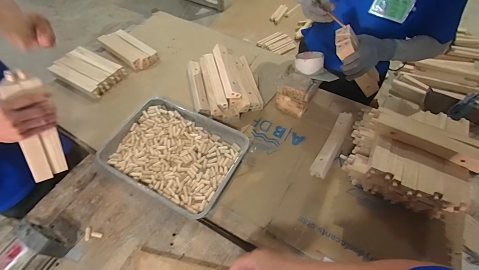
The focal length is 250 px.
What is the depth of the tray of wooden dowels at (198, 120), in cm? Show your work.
Edges: (122, 125), (228, 184)
Physical size ≈ 37.4 cm
Size in pixels = √((228 − 122)² + (184 − 125)²) = 121 px
Distance from the camera = focal length × physical size / size in pixels = 250 × 37.4 / 121 = 77.3 cm
